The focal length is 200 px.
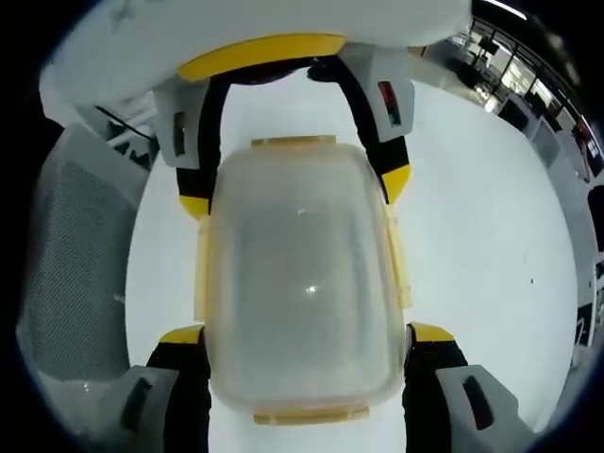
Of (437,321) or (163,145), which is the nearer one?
(163,145)

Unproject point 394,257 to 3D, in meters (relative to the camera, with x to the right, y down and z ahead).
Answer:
(0.062, 0.017, 0.130)

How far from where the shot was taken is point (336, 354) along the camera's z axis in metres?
0.11

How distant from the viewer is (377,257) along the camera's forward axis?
0.426ft

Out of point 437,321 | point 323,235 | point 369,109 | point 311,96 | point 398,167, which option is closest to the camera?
point 369,109

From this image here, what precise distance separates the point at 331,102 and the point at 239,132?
15.0 centimetres

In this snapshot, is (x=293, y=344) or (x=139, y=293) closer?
(x=293, y=344)

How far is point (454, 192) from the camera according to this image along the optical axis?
21.1 cm

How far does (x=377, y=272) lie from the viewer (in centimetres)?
12.7

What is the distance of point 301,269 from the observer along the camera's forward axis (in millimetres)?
126

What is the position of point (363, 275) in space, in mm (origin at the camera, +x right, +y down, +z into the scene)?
(38, 28, 126)

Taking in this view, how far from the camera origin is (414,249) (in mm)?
183

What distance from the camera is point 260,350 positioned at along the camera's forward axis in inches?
4.11

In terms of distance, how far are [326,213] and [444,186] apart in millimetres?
192

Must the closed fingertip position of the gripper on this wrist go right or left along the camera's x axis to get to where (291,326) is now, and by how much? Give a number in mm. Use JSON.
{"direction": "left", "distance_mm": 20}

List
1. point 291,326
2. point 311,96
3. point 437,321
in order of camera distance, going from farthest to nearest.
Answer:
point 311,96 > point 437,321 > point 291,326

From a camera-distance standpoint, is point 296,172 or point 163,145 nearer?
point 163,145

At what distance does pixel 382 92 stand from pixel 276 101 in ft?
0.86

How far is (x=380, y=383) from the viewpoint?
96mm

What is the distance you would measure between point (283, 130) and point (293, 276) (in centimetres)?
19.8

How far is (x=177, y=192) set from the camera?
0.20 meters

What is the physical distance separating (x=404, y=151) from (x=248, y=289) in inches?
4.69

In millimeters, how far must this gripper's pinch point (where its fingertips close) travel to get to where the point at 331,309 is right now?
13

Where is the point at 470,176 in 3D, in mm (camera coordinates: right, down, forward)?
(256, -86, 223)

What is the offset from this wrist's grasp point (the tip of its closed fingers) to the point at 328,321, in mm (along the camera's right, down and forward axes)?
(3, 0, -13)

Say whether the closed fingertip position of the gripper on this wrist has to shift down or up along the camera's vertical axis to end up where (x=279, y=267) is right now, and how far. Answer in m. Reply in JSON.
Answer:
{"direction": "up", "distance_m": 0.033}

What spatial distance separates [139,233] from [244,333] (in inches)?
7.67
